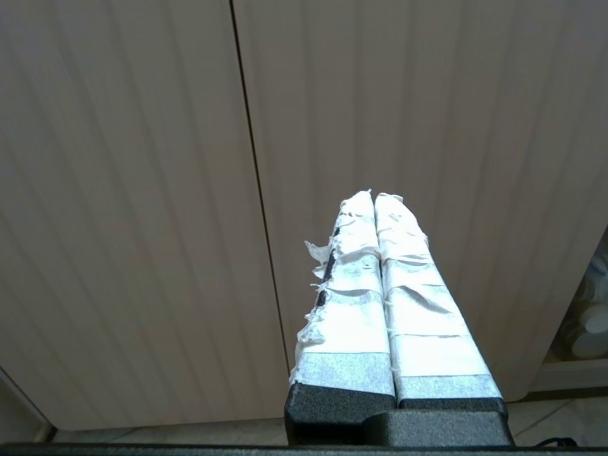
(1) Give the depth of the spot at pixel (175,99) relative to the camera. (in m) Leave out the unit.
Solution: 0.389
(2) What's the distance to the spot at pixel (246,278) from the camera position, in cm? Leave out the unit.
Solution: 52.9
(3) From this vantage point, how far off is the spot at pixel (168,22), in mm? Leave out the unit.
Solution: 351
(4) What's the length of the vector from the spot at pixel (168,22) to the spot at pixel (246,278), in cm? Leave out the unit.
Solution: 29.6
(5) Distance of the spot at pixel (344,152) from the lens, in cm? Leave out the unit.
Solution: 42.2
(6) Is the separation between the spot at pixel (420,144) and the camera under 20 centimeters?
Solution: nope
